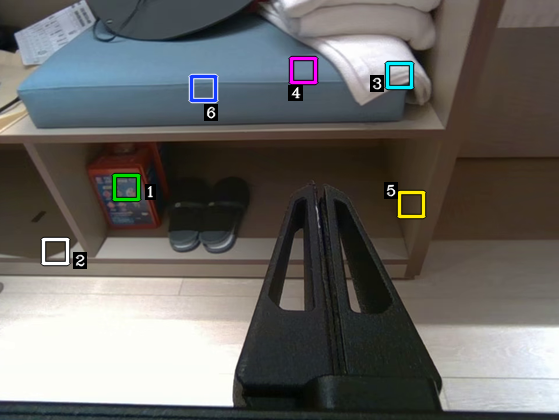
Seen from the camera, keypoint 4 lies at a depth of 67.3 centimetres.
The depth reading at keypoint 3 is 64.0 centimetres.
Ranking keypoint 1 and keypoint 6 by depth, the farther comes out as keypoint 1.
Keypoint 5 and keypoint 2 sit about 90.1 centimetres from each other.
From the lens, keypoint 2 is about 98.1 centimetres away.
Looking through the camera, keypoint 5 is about 88.1 centimetres away.
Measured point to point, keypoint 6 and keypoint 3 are 34.1 centimetres apart.
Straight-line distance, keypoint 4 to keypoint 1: 53.1 centimetres.
